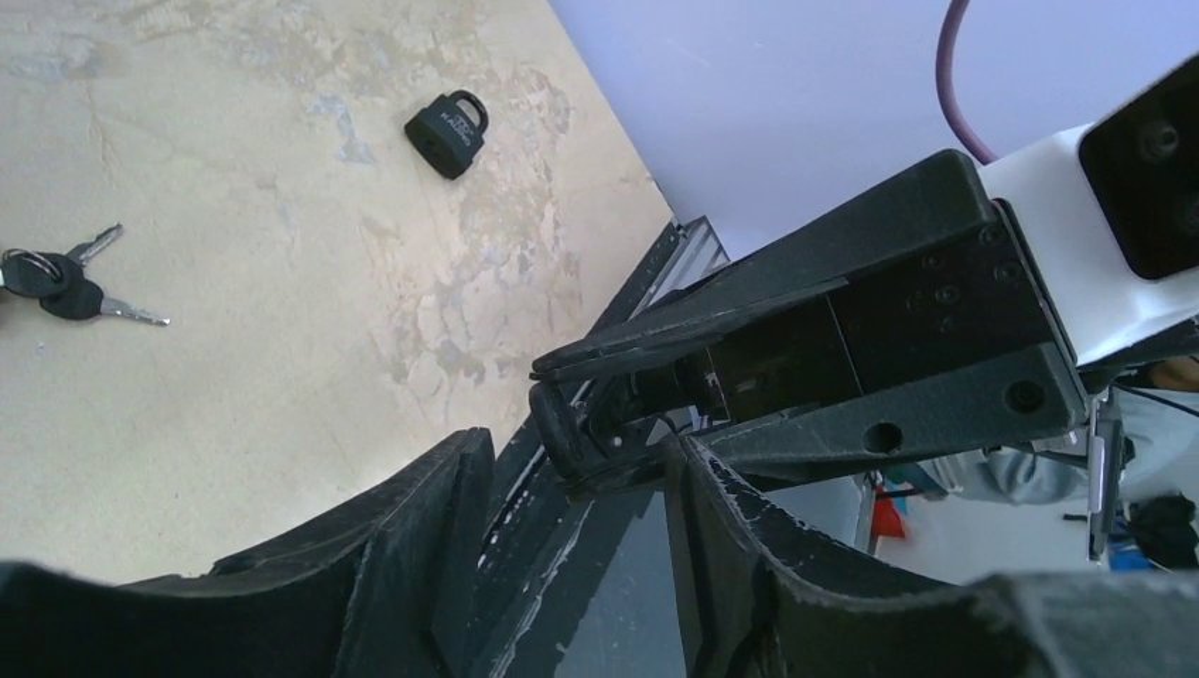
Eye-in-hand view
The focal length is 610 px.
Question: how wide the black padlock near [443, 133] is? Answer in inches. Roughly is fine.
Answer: 2 in.

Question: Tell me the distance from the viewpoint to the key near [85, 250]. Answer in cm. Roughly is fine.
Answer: 32 cm.

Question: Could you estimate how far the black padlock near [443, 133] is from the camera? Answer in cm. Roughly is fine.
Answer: 49 cm.

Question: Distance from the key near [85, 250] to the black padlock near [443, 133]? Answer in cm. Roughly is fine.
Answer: 25 cm.

